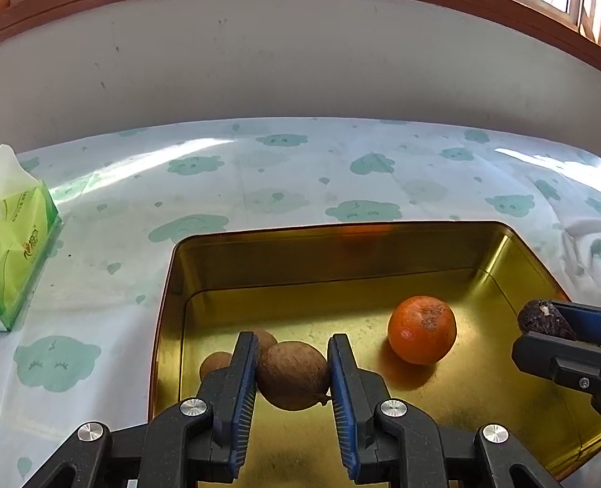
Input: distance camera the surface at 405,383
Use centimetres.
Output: 18.2 centimetres
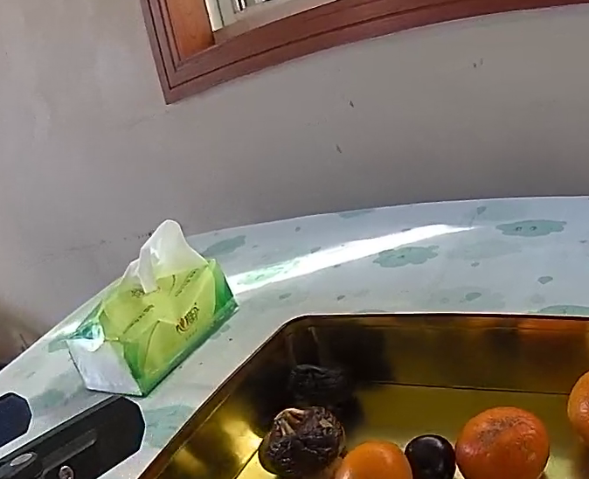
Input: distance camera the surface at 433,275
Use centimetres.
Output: 44.1 centimetres
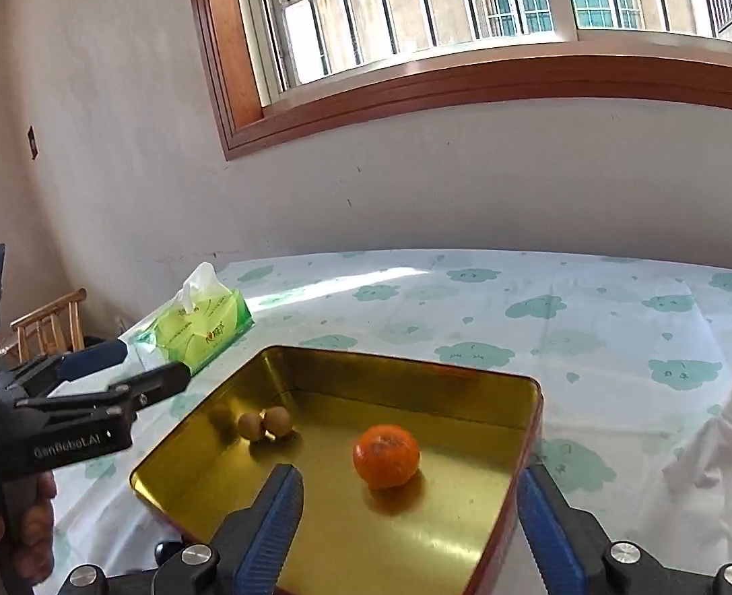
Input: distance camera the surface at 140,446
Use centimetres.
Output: 34.8 centimetres
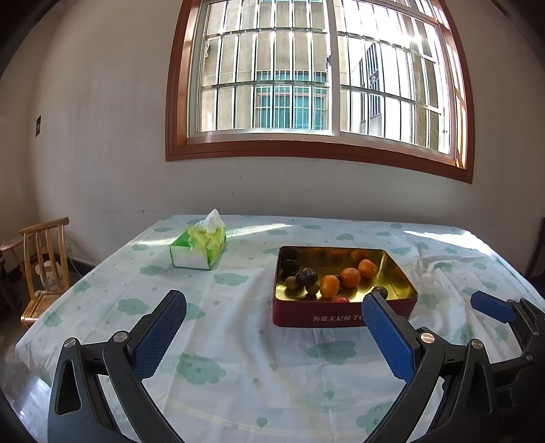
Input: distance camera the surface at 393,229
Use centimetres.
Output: 67.5 centimetres
